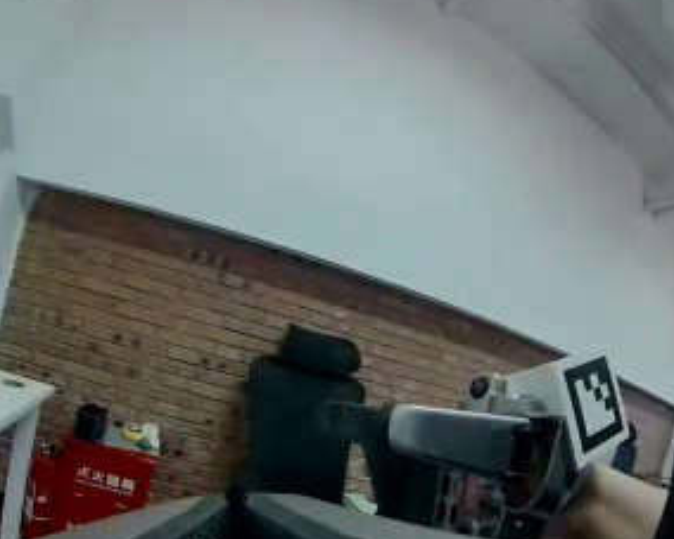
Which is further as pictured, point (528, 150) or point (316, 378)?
point (528, 150)

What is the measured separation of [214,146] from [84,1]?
853 mm

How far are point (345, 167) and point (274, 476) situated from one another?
1.250 m

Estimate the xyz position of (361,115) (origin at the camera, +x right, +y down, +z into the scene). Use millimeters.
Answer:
(126, -667, 1568)

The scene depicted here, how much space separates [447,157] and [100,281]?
1.631 metres

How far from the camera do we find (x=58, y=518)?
0.858 metres

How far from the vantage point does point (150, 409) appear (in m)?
1.212

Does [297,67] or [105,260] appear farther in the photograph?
[297,67]

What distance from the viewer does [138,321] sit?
123.6cm

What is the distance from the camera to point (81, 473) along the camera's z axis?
2.990 ft

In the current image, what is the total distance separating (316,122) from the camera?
58.03 inches

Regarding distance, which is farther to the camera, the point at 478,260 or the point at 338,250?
the point at 478,260

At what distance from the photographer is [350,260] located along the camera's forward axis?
1480mm

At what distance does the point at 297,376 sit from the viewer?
52.57 inches

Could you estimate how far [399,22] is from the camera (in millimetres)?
1747

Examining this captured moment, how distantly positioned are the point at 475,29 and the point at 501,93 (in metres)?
0.415

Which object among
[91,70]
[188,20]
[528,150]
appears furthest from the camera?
[528,150]

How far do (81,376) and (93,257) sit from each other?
1.597 ft

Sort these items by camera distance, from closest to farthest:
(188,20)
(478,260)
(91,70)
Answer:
(91,70) < (188,20) < (478,260)

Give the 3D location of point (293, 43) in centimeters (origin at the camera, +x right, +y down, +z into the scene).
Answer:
(-14.2, -98.8, 147.5)

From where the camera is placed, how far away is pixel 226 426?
1332 millimetres

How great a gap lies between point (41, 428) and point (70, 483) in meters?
0.294

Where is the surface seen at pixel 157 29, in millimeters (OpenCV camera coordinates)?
(-657, -1017, 1230)
